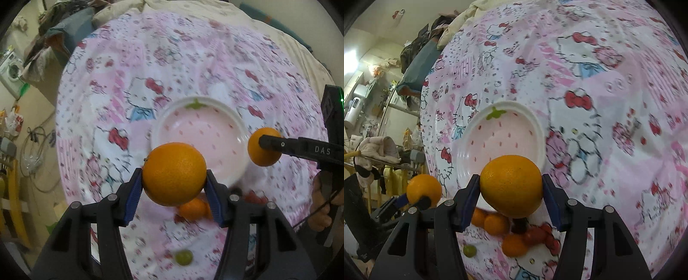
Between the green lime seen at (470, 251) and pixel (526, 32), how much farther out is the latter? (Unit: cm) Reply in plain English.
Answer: The depth of pixel (526, 32) exceeds that of the green lime seen at (470, 251) by 7.9 cm.
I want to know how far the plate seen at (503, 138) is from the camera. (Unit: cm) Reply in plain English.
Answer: The plate seen at (503, 138) sits 25.7 cm from the camera.
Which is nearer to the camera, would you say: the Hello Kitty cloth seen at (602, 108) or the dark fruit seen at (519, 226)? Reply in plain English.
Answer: Of the Hello Kitty cloth seen at (602, 108) and the dark fruit seen at (519, 226), the lower depth value goes to the Hello Kitty cloth.
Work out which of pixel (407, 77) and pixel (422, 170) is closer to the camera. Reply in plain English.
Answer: In the comparison between pixel (407, 77) and pixel (422, 170), the closer to the camera is pixel (407, 77).
